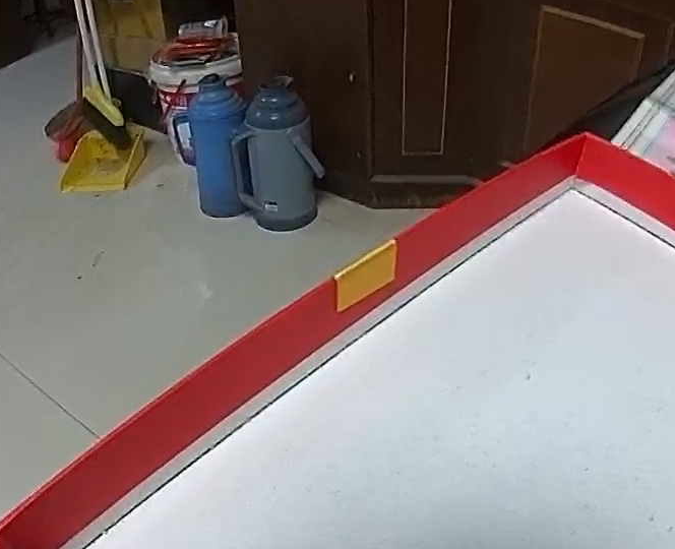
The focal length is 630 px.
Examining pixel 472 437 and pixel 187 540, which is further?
pixel 472 437

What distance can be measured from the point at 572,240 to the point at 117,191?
1.74m

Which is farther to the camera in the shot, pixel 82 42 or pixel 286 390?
pixel 82 42

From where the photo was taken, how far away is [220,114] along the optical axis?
1.45 metres

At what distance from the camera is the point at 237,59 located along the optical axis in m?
1.63

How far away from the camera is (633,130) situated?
32.0cm

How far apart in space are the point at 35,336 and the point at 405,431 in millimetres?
1379

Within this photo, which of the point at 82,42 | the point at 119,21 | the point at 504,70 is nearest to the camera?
the point at 504,70

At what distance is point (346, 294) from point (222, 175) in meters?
1.42

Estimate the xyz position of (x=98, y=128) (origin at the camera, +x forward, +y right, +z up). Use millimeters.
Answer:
(1869, -751, 490)

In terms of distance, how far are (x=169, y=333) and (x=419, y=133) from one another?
2.435ft

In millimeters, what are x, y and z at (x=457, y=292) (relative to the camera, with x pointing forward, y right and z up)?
(210, 41, -5)

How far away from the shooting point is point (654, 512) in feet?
0.48

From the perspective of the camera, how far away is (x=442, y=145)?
152.0 cm

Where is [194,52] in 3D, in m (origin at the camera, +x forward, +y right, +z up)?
(1.678, -0.399, 0.642)

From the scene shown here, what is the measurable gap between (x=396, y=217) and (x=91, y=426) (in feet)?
2.95

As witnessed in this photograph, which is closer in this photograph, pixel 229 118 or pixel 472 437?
pixel 472 437

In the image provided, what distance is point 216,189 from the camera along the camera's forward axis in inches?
62.07

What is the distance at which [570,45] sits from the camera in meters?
1.20

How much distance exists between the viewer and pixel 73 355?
1289 millimetres

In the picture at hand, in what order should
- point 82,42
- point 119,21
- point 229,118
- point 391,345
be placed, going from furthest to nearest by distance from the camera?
1. point 119,21
2. point 82,42
3. point 229,118
4. point 391,345

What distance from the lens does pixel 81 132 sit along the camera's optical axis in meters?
1.93
